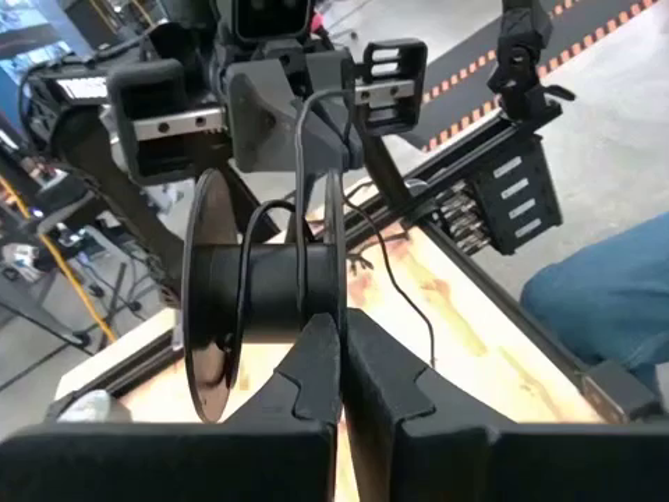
depth of point (608,255)
Measure in cm. Round it. Answer: Approx. 59 centimetres.
What depth does the camera see point (633,183) at, in cm? Round it. Answer: Approx. 154 centimetres.
What is the true 3D distance from point (119,77) to point (633,183), in cm? Round it. Answer: Approx. 172 centimetres.
How far back from the lens is point (574,324), in cm? Round it. Answer: Approx. 57 centimetres.
